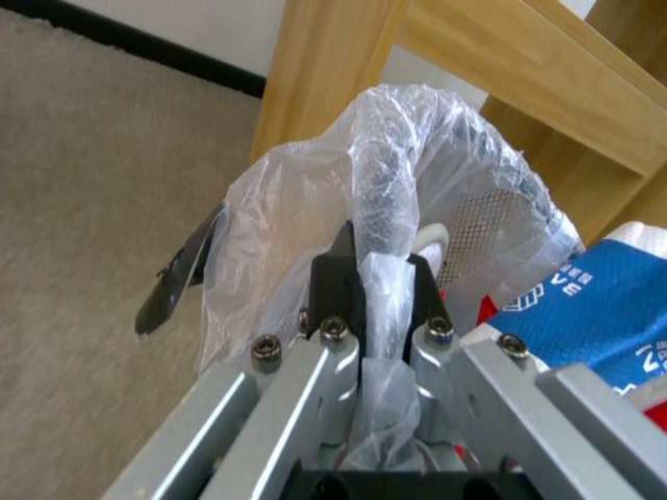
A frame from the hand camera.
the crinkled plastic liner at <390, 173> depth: 11cm
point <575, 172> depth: 67cm
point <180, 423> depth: 7cm
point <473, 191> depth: 19cm
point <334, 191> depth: 14cm
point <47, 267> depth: 48cm
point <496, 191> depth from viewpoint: 19cm
